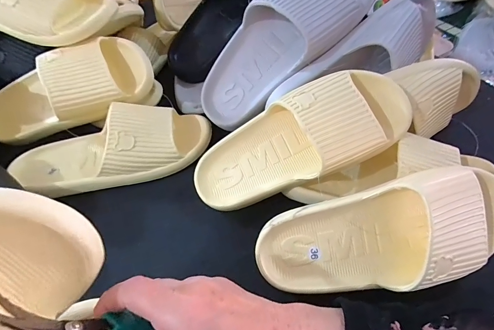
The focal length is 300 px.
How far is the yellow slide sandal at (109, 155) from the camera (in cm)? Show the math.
Opposite edges: (7, 170), (212, 133)
True size ≈ 26.9 cm
Size in the image = √((212 - 7)² + (170 - 133)²) = 208 px
Depth = focal length · true size / size in the image = 300 · 26.9 / 208 = 38.8 cm
